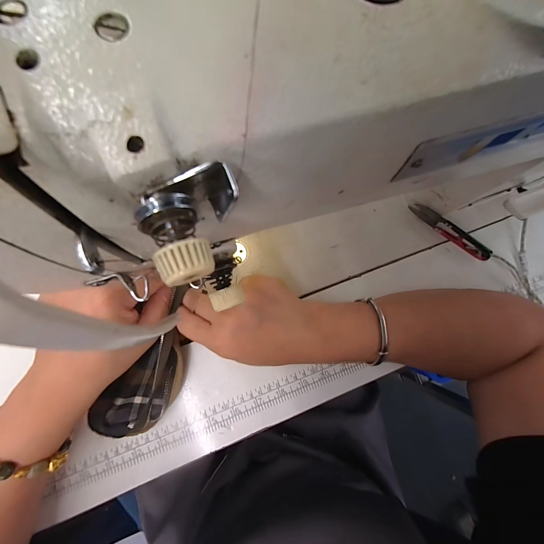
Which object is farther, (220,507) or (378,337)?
(220,507)

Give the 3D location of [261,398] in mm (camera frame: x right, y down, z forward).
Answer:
(-12, 133, 265)

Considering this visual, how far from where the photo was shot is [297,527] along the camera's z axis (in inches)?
9.17

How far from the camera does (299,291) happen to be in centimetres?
28.3

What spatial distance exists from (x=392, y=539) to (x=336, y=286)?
0.216m

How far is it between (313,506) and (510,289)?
33.3cm

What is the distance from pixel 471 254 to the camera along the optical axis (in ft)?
0.986

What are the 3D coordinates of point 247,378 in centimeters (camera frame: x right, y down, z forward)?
(-2.7, 11.3, 26.7)

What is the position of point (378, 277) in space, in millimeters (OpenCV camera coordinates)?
(121, 6, 287)

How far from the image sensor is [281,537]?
0.745 feet

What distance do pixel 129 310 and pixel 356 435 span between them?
38.8 cm

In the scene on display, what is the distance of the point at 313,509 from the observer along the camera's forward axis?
0.831 ft

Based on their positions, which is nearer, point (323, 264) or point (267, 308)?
point (267, 308)

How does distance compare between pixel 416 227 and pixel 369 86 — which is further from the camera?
pixel 416 227

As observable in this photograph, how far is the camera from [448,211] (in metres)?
0.278

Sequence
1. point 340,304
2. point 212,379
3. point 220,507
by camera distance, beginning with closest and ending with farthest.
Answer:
point 340,304 < point 212,379 < point 220,507

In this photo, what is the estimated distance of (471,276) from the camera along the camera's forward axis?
11.71 inches

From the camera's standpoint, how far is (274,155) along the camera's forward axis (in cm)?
7.6

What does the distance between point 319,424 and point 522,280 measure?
12.93 inches

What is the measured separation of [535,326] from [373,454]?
1.005 feet

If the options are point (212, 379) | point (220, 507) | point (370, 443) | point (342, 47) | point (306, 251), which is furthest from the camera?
point (370, 443)

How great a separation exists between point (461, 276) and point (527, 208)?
9.1 cm

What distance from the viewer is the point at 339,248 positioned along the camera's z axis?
0.293 metres
